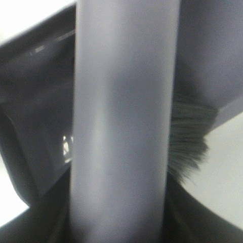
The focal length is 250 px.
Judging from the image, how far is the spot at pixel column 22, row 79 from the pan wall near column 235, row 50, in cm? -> about 13.9 cm
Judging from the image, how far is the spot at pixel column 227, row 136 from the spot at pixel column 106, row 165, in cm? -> about 10.7 cm
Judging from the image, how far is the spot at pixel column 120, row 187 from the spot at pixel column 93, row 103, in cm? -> about 2.6 cm
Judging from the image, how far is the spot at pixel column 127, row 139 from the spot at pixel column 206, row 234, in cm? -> about 3.1 cm
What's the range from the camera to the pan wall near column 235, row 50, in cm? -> about 15.4 cm
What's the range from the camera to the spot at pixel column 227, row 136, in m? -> about 0.157 m
